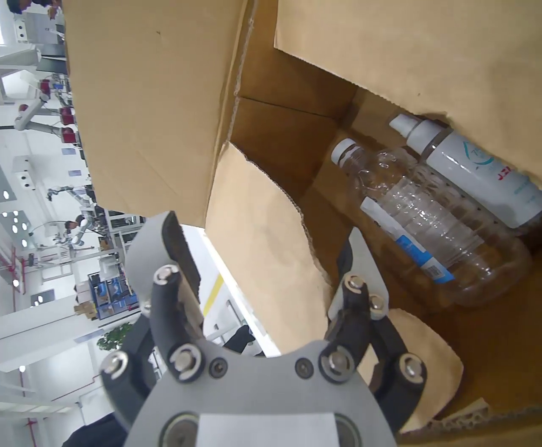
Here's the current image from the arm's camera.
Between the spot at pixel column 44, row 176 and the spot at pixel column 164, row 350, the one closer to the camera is the spot at pixel column 164, row 350.
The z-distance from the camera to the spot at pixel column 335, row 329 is 7.4 cm.
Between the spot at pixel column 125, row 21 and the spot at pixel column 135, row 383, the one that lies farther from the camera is the spot at pixel column 125, row 21.
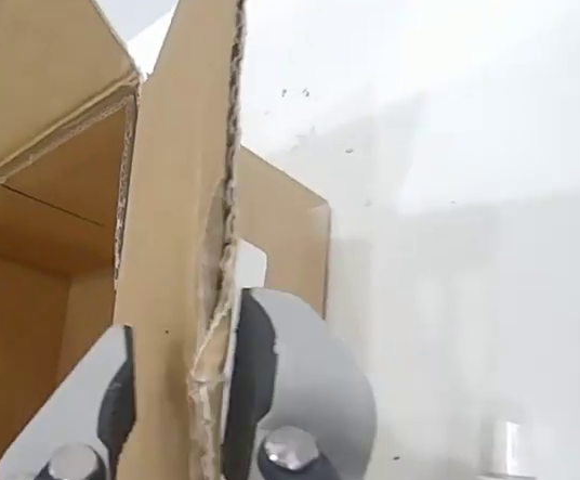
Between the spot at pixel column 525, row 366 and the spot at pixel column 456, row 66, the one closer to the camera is the spot at pixel column 525, row 366.
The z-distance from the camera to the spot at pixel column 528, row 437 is 24.6 cm.
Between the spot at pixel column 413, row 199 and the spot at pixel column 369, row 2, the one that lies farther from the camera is the spot at pixel column 369, row 2.
